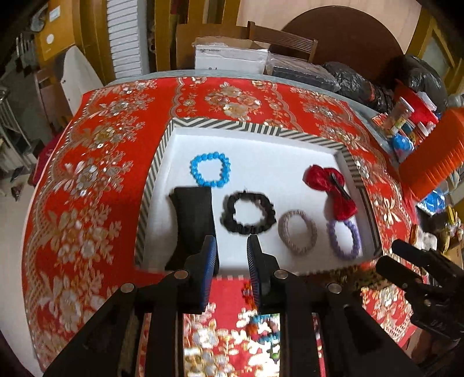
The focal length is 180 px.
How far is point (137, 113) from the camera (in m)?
0.314
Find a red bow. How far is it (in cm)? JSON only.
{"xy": [316, 177], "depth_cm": 26.6}
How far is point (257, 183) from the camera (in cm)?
25.7
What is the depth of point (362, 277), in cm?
18.2
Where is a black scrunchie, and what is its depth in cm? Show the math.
Pixel: (234, 227)
Edges: (225, 210), (275, 217)
Size in pixels = sqrt((275 - 225)^2 + (217 - 210)^2) = 50 px
True size: about 6.4 cm
Depth = focal length * true size / size in pixels = 180 * 6.4 / 50 = 23.0 cm
